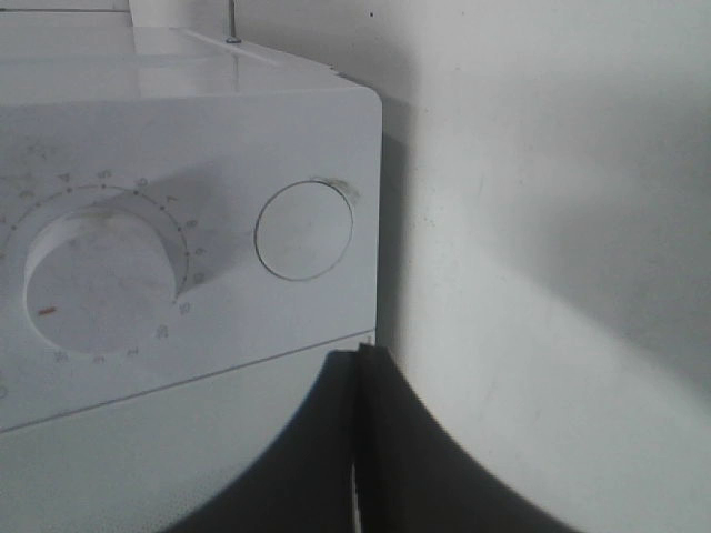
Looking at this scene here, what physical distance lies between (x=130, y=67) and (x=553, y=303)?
173 mm

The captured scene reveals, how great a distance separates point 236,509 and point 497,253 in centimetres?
12.4

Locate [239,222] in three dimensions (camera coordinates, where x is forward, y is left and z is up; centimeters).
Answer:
(17.7, 3.7, 0.7)

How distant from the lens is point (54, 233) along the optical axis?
0.148m

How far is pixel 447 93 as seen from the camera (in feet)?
0.594

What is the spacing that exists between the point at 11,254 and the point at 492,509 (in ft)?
0.468

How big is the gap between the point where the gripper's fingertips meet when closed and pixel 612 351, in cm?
6.4

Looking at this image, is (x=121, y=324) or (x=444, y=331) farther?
(x=444, y=331)

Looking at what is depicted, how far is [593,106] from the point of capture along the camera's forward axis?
130 mm

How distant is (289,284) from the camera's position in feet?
0.636

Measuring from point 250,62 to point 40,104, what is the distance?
111 millimetres

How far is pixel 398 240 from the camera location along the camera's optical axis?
22.6 centimetres

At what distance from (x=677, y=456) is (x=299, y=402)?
133mm

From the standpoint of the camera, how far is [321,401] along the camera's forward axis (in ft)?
0.300

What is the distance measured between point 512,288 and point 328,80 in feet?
0.315

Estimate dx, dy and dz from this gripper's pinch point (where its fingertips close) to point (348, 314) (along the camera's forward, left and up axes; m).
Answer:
(0.091, 0.003, 0.004)

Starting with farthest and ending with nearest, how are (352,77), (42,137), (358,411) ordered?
(352,77) > (42,137) > (358,411)

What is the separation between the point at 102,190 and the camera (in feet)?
0.511

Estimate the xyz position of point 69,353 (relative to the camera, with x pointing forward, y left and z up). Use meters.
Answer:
(0.169, 0.086, -0.033)

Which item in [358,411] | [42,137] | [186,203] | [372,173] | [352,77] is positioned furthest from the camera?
[352,77]

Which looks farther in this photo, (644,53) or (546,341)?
(546,341)

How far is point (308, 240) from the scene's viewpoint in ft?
0.623

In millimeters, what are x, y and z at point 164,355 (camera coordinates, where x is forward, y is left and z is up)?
(183, 62, -37)

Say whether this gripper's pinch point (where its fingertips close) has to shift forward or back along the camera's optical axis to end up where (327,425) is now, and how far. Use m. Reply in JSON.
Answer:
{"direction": "back", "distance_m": 0.036}

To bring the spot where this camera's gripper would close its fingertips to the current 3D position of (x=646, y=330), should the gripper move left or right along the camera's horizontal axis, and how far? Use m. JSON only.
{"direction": "right", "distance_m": 0.065}

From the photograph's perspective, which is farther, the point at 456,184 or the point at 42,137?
the point at 456,184

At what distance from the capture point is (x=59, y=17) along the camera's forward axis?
79.1cm
